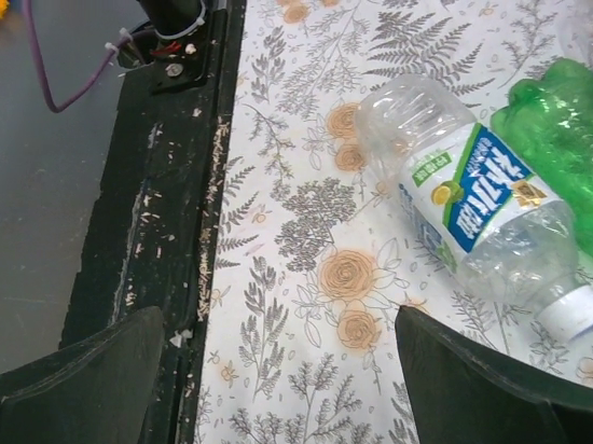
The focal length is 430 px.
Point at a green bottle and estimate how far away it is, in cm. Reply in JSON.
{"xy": [564, 124], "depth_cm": 24.4}
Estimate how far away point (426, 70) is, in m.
0.365
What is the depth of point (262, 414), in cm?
28.3
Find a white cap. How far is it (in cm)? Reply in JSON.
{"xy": [578, 311], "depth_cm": 20.8}
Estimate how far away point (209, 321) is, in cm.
32.6
